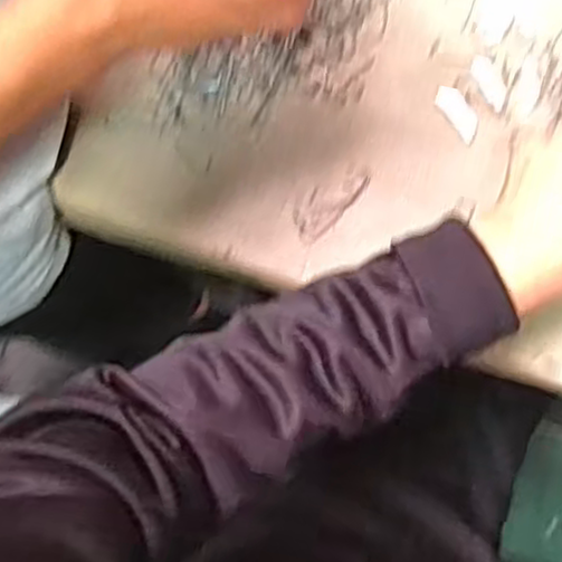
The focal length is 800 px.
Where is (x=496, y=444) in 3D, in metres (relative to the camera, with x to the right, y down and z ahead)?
(0.191, 0.142, 0.710)

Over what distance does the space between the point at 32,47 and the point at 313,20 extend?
0.793 ft

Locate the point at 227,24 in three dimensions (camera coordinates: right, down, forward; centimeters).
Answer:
(-2.3, -10.9, 33.7)

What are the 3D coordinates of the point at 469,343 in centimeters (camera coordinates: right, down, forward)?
(8.9, 2.9, 37.6)

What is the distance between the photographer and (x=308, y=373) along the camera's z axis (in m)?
0.367

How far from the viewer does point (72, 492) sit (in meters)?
0.312

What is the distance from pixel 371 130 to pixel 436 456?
0.982 feet

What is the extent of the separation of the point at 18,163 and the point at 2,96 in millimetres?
158

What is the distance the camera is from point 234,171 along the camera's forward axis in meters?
0.506

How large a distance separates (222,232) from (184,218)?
0.083ft

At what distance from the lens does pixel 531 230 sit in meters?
0.376

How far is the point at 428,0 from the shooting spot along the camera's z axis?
507 millimetres

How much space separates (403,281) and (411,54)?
197 mm

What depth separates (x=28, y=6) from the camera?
30.8cm

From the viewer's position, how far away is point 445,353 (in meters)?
0.374

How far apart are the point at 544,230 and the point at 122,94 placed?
292mm

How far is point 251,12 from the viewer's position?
1.093 feet

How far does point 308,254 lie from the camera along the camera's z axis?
0.489 meters
